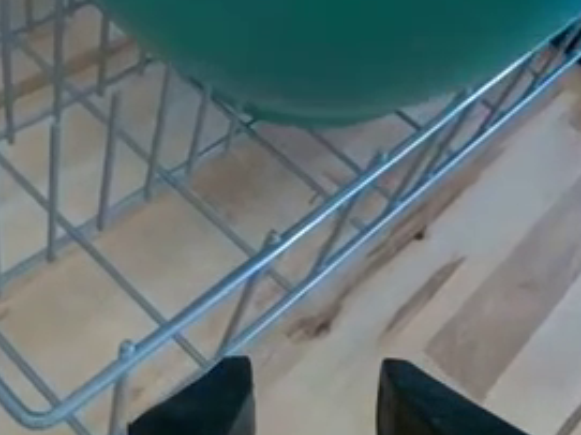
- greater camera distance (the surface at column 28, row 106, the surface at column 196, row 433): surface at column 28, row 106
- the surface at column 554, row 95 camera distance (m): 0.617
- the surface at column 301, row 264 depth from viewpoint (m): 0.431
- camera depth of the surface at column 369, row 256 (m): 0.451
